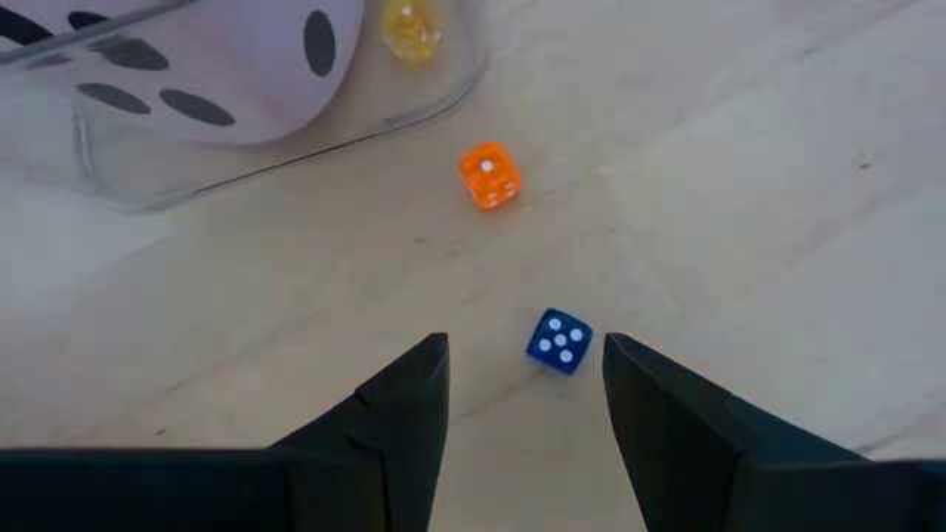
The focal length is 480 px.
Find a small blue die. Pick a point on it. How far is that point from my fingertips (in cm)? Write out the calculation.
Where the fingertips would meet: at (521, 354), depth ≈ 11.0 cm
Small blue die: at (559, 342), depth ≈ 12.6 cm
Ahead = object depth − fingertip depth = 12.6 − 11.0 = 1.6 cm
Right of the fingertips ≈ 1.1 cm
Down from the fingertips ≈ 0.0 cm
Straight-line distance = √(ahead² + right² + down²) = √(1.6² + 1.1² + 0.0²) = 1.9 cm
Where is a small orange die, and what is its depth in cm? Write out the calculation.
Pixel: (488, 167)
Opposite edges: (476, 148), (504, 200)
Size in the image = √((504 − 476)² + (200 − 148)²) = 59 px
Actual size ≈ 1.7 cm
Depth = focal length × actual size / size in the image = 480 × 1.7 / 59 = 13.8 cm
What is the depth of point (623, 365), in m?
0.093
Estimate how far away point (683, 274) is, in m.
0.138
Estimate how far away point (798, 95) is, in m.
0.145
